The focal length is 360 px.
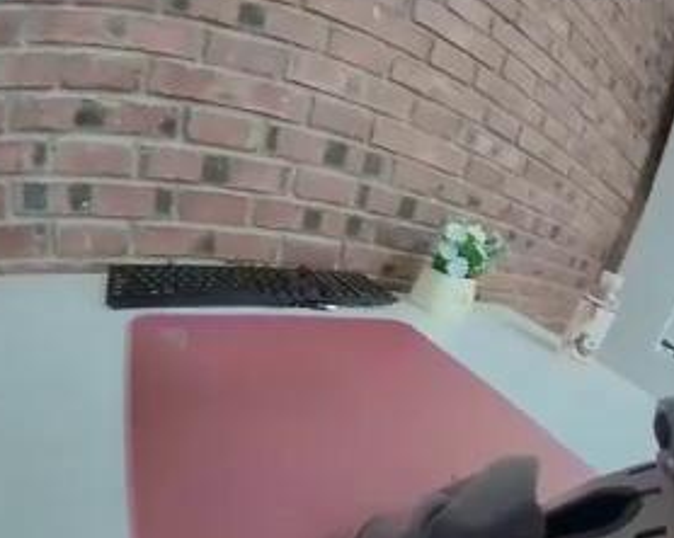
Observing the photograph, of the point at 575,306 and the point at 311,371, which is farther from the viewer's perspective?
the point at 575,306

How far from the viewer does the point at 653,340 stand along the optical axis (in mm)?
994

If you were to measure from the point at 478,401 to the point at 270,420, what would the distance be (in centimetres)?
24.2

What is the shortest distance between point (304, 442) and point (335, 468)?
0.034m

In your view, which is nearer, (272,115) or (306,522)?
(306,522)

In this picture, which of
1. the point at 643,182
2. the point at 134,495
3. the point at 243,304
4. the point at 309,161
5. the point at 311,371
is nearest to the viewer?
the point at 134,495

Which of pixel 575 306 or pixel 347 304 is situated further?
pixel 575 306

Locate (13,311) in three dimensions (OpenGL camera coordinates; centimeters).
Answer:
(-37.4, -2.3, -34.9)

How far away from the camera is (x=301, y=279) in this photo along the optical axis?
0.587 meters

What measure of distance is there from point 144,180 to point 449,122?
0.560 m

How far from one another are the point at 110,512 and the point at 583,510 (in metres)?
0.258

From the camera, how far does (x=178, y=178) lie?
1.786ft

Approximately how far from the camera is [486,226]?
86.4 cm

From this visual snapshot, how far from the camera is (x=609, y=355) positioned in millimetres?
1106

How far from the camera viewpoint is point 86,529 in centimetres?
13.8

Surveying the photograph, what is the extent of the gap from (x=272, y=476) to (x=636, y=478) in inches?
8.35

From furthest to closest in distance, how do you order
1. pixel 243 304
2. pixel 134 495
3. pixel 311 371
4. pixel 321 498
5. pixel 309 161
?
pixel 309 161, pixel 243 304, pixel 311 371, pixel 321 498, pixel 134 495

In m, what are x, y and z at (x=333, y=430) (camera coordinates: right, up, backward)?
(-0.004, -0.127, -0.270)

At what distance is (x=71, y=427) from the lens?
0.208 meters

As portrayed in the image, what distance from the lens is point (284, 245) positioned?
65.6 cm

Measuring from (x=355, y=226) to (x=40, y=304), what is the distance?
0.522 meters

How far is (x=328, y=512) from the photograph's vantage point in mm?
187

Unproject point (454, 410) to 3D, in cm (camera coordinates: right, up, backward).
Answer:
(12.2, -14.1, -34.1)
